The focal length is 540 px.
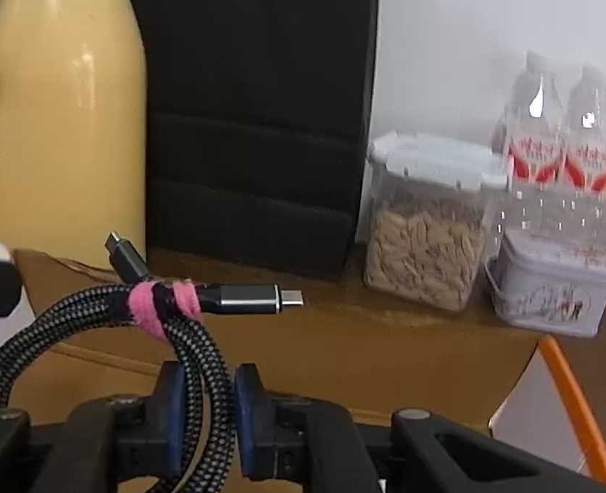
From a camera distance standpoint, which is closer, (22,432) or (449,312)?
(22,432)

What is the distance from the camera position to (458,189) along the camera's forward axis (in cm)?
41.4

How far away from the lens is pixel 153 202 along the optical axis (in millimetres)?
505

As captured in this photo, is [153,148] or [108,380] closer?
[108,380]

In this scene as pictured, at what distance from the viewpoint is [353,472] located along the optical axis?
0.243 ft

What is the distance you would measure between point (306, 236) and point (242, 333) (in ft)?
0.62

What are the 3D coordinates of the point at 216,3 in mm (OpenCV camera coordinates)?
(-70, -213, 437)

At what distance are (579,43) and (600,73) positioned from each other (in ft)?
0.13

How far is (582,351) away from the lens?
419 mm

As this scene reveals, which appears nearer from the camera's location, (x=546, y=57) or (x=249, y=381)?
(x=249, y=381)

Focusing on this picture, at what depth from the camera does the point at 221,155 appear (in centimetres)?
47.7

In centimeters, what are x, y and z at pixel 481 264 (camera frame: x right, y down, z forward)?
(16.5, 1.6, 47.8)

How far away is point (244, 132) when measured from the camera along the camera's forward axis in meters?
0.47

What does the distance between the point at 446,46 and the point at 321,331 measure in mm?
352

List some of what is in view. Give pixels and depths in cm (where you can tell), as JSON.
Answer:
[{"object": "box", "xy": [564, 380], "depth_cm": 24.5}, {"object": "coiled black braided cable", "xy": [178, 341]}]

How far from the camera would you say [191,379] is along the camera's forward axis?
0.437ft

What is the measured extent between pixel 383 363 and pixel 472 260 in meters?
0.17

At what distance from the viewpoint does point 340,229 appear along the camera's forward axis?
471mm
